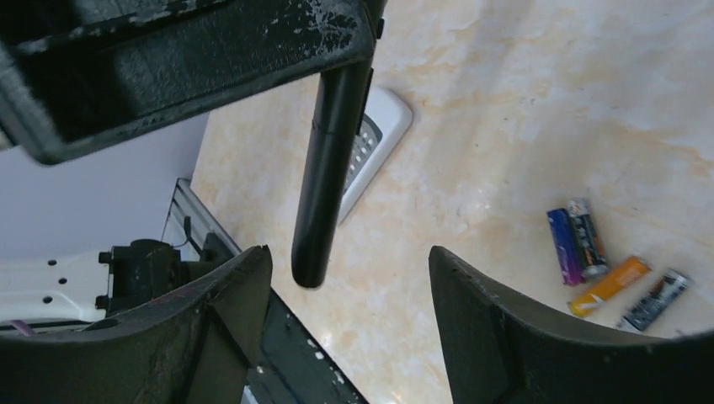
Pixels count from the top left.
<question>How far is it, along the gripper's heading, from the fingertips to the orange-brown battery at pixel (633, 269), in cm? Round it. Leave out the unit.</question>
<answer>1</answer>
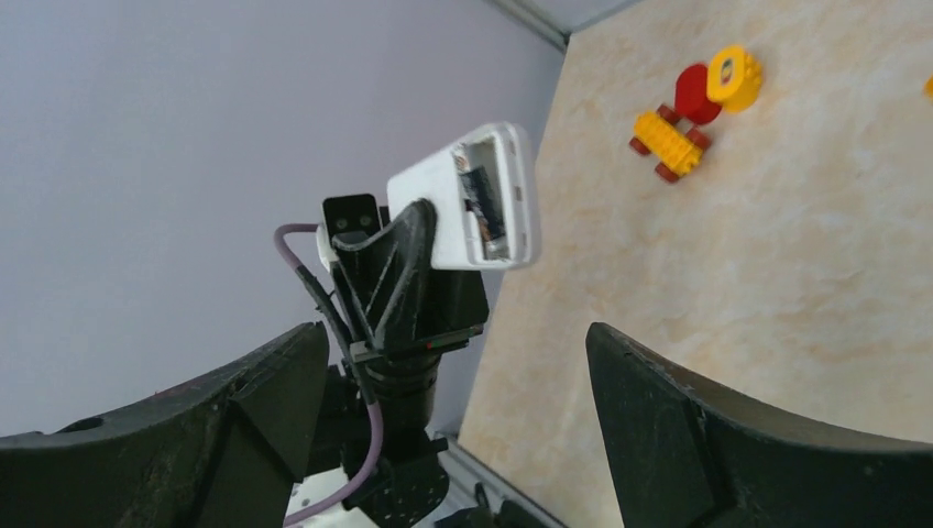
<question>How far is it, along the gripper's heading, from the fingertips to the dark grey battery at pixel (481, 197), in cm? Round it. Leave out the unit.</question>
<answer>6</answer>
